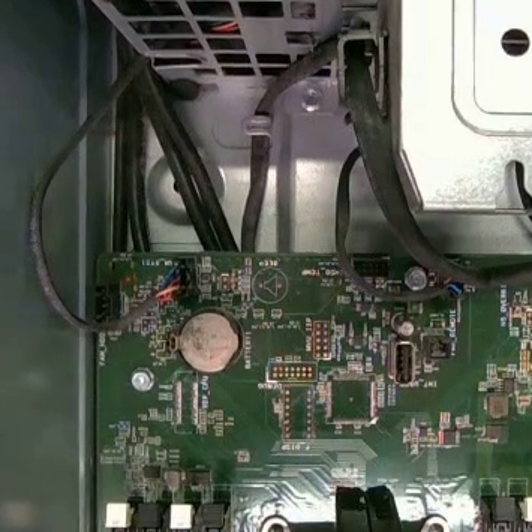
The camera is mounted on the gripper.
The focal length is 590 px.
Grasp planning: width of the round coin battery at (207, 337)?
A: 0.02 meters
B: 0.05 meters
A
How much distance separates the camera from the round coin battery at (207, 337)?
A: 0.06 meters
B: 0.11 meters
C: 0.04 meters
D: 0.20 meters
D
